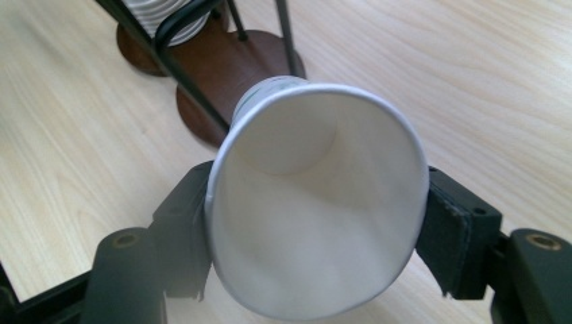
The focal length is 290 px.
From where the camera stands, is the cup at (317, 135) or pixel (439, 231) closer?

It looks like pixel (439, 231) is nearer.

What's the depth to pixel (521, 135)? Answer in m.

Depth: 0.199 m.

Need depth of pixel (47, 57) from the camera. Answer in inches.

The depth is 11.5 in.

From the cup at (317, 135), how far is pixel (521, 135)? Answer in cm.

Looks like 15.9 cm.

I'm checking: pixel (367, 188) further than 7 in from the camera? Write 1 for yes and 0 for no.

0

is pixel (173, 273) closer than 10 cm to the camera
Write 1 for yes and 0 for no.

1

